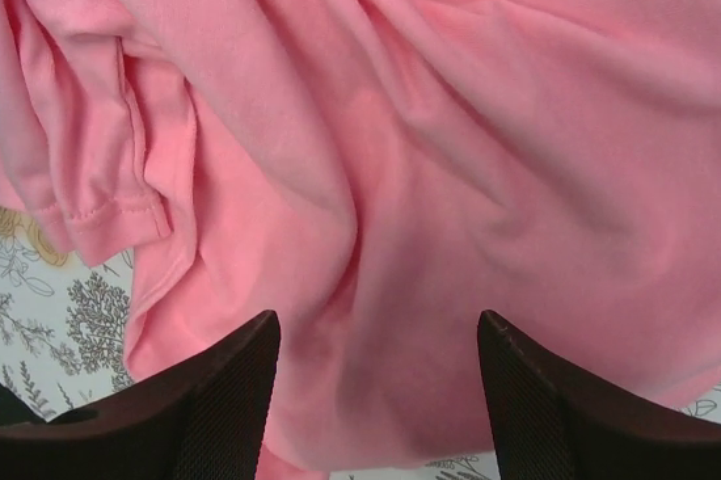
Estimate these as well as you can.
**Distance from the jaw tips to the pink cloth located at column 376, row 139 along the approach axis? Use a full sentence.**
Ignoring sideways offset, the pink cloth located at column 376, row 139 is ahead of the fingertips along the tool axis by 4.1 centimeters.

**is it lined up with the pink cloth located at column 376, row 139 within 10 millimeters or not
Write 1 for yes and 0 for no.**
0

